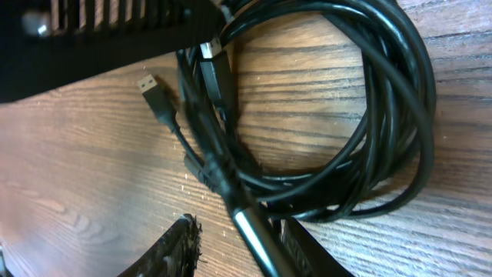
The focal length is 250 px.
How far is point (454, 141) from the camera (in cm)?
9.4
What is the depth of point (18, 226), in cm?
48.9
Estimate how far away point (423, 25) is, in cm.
9.3
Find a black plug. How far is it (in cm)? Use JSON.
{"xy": [156, 92], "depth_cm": 17.6}
